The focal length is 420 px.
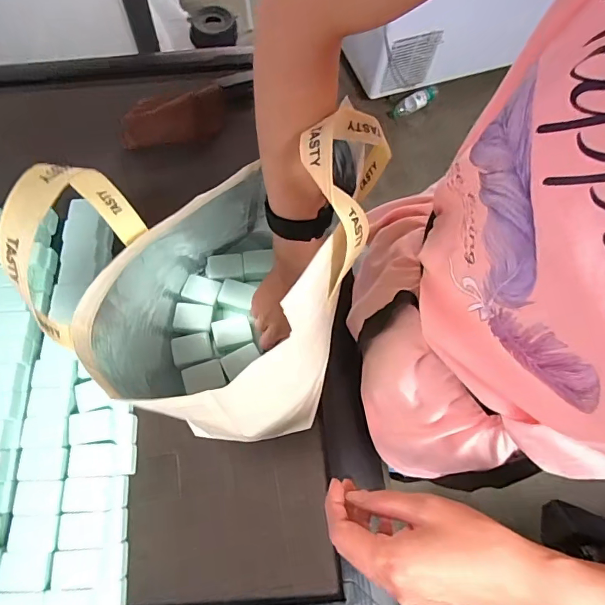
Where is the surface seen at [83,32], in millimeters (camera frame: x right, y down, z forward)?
(-800, -979, 1427)

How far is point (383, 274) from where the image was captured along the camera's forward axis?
1.413 feet

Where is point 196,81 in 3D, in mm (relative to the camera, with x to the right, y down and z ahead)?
(-204, -413, 761)

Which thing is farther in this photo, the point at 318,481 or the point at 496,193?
the point at 318,481

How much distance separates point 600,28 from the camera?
17.2cm

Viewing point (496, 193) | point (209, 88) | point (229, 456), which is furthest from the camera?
point (209, 88)

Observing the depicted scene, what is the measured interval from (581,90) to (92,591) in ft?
1.84

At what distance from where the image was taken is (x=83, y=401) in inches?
19.05

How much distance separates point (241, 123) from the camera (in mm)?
745

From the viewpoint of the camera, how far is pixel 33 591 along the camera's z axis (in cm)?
40.8

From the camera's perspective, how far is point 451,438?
399 mm

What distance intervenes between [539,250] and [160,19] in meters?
1.73

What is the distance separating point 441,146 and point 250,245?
1473 millimetres

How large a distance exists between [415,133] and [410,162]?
11.6 cm

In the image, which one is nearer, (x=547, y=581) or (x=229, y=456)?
(x=547, y=581)

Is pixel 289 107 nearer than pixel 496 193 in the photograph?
No

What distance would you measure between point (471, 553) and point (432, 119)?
1764mm

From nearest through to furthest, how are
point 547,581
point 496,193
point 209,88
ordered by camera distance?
point 496,193, point 547,581, point 209,88

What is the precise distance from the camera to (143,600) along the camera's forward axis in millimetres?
445

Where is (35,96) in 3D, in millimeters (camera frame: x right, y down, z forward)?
(-515, -396, 745)

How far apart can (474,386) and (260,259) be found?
0.34 metres

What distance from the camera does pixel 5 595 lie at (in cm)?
40.4

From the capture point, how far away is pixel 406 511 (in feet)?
1.00
